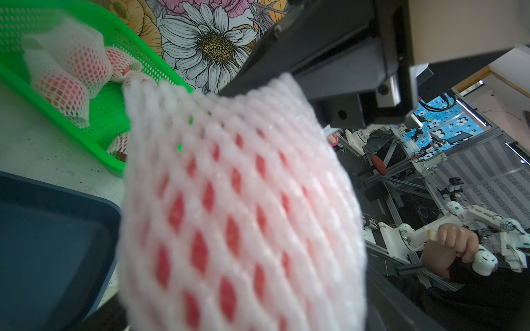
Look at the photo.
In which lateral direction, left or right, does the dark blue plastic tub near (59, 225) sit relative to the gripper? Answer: left
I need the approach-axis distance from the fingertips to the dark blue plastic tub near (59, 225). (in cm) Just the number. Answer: 14.6
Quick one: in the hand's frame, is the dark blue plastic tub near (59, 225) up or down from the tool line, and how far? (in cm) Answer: 12.1 down
